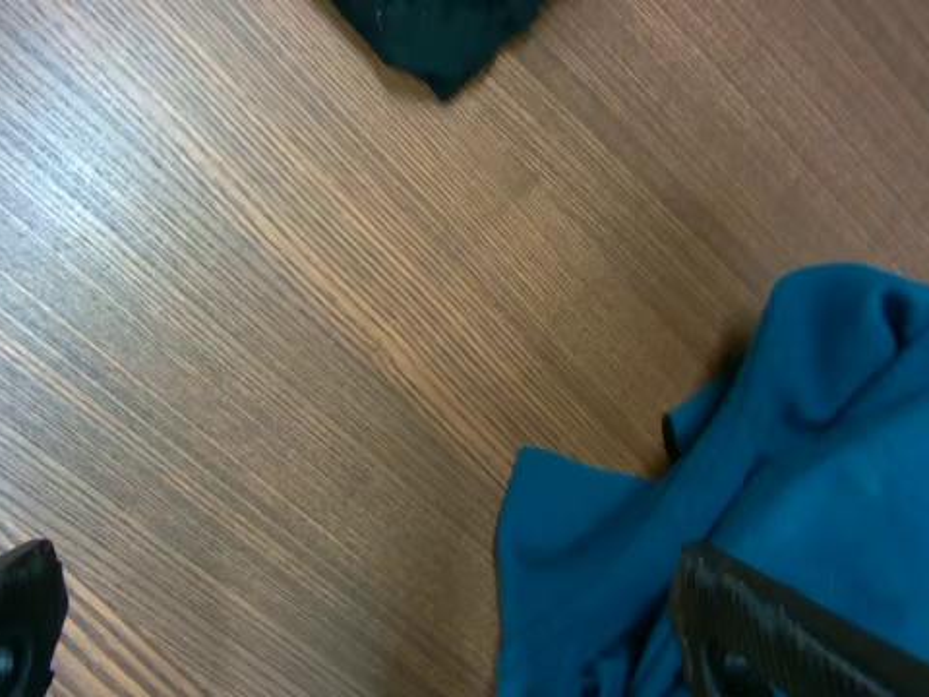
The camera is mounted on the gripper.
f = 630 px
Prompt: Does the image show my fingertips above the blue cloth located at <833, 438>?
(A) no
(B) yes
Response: (A)

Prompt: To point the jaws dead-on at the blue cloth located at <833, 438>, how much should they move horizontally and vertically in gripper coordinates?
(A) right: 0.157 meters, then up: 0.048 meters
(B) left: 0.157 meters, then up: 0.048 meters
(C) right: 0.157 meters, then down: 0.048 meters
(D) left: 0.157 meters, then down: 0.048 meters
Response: (C)

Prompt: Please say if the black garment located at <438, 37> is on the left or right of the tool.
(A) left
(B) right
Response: (B)

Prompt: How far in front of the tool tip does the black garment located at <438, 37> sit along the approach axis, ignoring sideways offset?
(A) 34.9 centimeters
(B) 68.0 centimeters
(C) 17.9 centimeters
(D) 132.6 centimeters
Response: (C)

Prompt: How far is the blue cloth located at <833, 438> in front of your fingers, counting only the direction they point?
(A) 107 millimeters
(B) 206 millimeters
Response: (A)

